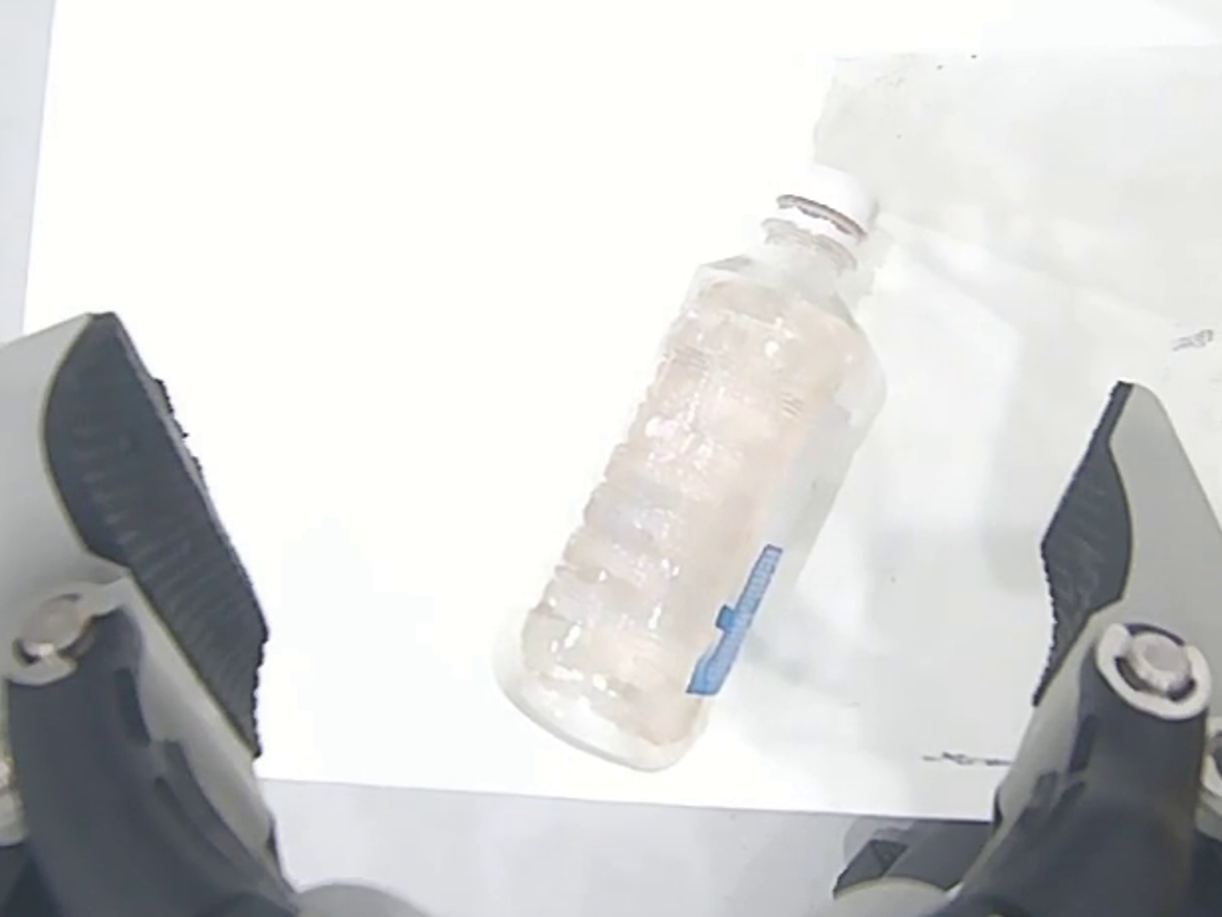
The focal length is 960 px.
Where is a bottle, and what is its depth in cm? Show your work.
Location: (711, 501)
Edge pixels: (585, 746), (863, 186)
Size in the image = √((863 - 585)² + (746 - 186)²) = 625 px
Physical size ≈ 18.8 cm
Depth = focal length × physical size / size in the image = 960 × 18.8 / 625 = 28.9 cm
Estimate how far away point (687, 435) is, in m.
0.279
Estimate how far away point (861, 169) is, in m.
0.324
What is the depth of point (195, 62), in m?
0.377
